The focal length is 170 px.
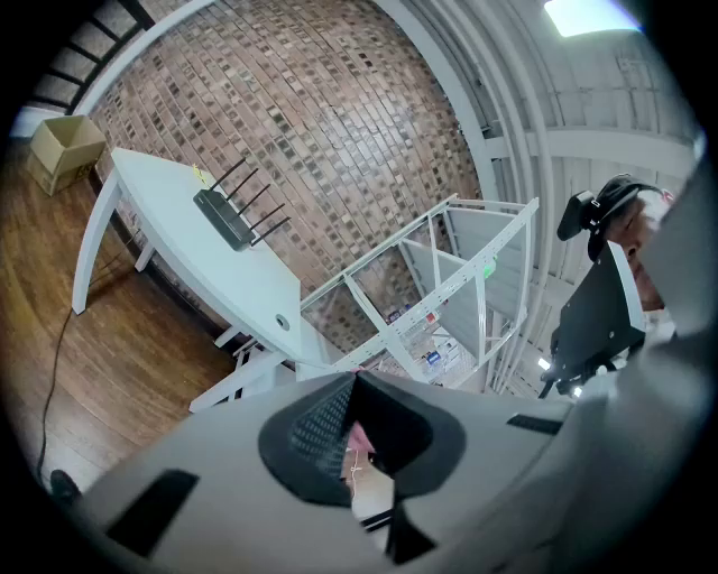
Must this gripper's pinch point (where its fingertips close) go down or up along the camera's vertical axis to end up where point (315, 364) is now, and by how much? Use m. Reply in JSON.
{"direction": "down", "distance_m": 0.242}

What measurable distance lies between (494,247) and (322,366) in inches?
31.53

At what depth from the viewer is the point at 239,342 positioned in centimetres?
106.4

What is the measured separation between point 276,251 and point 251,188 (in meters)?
0.374

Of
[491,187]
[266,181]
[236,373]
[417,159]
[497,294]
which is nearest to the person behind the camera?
[236,373]

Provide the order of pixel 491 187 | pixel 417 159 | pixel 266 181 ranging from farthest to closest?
1. pixel 491 187
2. pixel 417 159
3. pixel 266 181

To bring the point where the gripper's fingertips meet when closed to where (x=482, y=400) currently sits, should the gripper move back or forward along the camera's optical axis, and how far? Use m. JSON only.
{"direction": "back", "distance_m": 0.055}

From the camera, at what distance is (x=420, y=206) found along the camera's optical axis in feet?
3.549

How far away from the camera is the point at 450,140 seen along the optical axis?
0.933 metres

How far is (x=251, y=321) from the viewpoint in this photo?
1.345ft

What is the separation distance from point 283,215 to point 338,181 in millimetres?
365

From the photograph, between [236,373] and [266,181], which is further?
[266,181]

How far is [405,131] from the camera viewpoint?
0.840 m

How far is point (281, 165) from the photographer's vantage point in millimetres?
744

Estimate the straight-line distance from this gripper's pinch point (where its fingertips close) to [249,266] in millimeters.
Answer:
619

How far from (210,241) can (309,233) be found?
580 millimetres

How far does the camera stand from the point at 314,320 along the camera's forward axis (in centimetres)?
118.3

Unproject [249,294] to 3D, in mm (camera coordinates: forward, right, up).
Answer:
(463, -328, -31)

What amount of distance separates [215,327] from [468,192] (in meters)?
2.176

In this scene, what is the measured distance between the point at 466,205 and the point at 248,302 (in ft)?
4.551

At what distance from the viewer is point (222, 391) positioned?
0.509m

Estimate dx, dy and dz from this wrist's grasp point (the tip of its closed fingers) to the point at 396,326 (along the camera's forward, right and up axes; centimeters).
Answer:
(43.2, 12.0, -8.8)

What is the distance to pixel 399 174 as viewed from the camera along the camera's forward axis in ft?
3.123

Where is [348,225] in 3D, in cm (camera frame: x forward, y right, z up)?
(99.3, -5.7, 35.4)

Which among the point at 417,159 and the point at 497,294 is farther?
the point at 497,294

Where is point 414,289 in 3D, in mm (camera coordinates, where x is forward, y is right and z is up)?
(1360, 469, -46)

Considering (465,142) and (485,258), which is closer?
(485,258)
